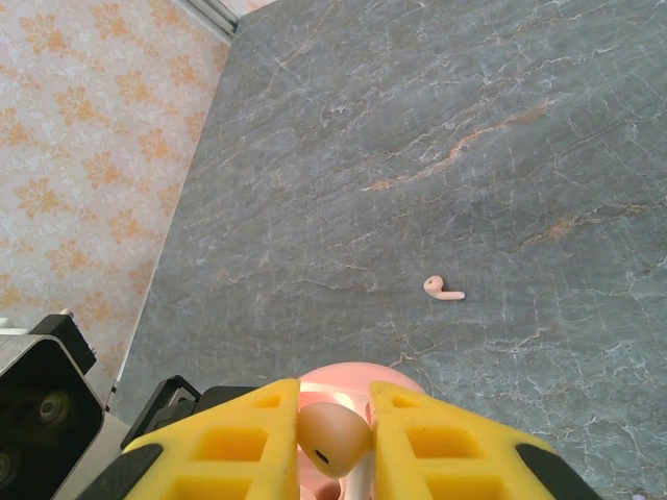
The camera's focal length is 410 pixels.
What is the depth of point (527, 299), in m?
0.28
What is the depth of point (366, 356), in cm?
35.2
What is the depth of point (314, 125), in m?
0.49
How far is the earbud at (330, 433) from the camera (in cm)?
9.0
